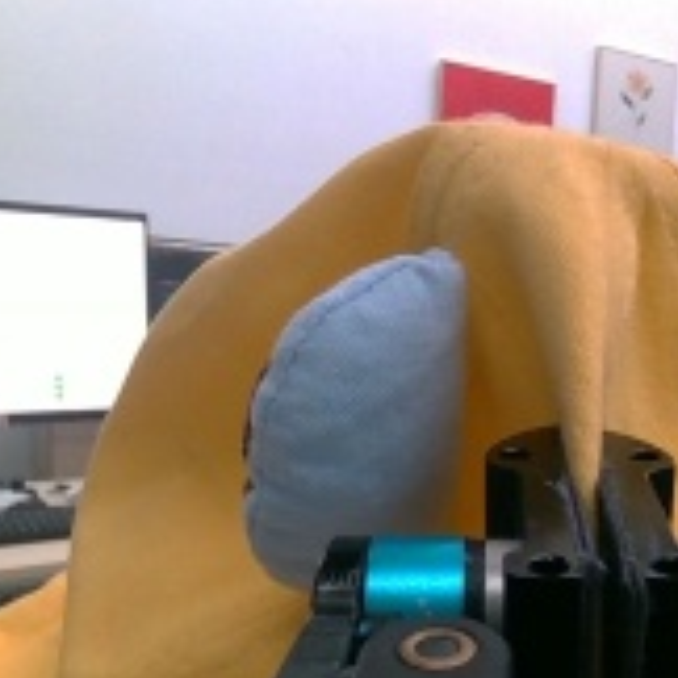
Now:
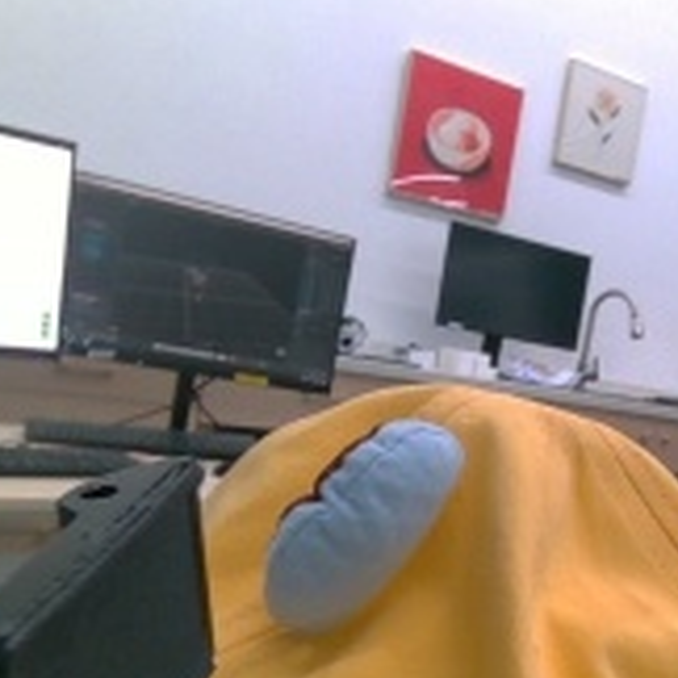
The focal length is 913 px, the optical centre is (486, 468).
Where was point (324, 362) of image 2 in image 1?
hidden
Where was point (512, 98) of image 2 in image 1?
[544, 93]
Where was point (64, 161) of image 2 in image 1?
[137, 231]
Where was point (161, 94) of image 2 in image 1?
[208, 138]
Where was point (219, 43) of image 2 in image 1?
[257, 82]
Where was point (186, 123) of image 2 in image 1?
[234, 163]
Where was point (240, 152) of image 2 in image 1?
[288, 183]
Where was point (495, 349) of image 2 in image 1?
hidden
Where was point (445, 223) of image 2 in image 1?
hidden
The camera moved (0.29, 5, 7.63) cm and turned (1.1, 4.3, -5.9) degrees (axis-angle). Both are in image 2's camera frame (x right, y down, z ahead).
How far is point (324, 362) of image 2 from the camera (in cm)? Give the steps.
In image 1: hidden, so can't triangulate
Depth by eye ≈ 185.7 cm
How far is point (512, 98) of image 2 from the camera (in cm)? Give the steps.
In image 1: (544, 93)
Lens distortion: small
Without the rotation = (544, 93) rotated by (-1.1, -4.3, 5.9) degrees = (512, 119)
Disparity in y = 119 - 98 = 21 px
Pixels from centre = 119 - 468 = -349 px
Depth = (focal length · move down - pixels from centre · move ahead) / disparity = (913 · 5 - (-349) · 7.63) / 21 = (4565 - (-2662.87)) / 21 = 7227.87 / 21 = 344.2 cm
